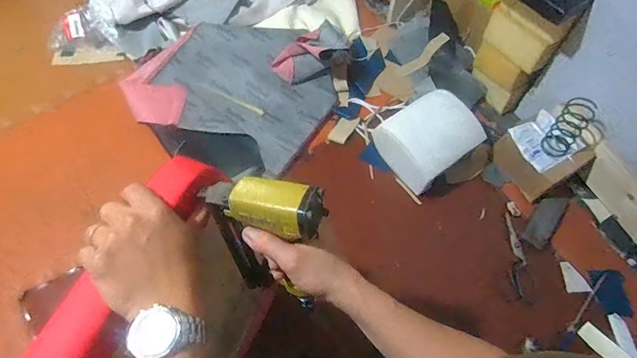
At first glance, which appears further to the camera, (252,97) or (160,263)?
(252,97)

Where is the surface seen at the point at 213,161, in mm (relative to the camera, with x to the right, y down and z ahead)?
(-251, -41, 953)

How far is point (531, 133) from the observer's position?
896mm

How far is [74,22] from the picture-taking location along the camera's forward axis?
111.0cm

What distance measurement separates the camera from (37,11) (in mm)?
1224

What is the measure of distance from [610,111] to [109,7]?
1276 millimetres

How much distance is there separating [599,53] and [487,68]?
24.7cm

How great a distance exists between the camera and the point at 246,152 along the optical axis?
3.190ft

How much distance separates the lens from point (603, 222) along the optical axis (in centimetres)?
90.2

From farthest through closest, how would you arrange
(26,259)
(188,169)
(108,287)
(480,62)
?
1. (480,62)
2. (26,259)
3. (188,169)
4. (108,287)

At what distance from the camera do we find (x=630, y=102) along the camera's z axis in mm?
803

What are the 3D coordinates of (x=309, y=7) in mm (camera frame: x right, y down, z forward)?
(-27, -520, 1208)

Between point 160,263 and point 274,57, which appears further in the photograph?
point 274,57

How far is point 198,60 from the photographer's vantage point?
3.572 ft

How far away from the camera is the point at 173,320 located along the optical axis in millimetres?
336

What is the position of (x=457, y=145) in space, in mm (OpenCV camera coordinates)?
(310, -76, 889)

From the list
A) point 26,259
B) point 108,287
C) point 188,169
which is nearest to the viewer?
point 108,287

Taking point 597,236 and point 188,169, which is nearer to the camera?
point 188,169

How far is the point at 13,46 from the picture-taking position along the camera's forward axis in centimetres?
117.5

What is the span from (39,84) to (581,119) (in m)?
1.359

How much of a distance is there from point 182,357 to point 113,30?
107.5cm

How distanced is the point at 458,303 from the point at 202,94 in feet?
2.667

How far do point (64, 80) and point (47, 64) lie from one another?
93mm
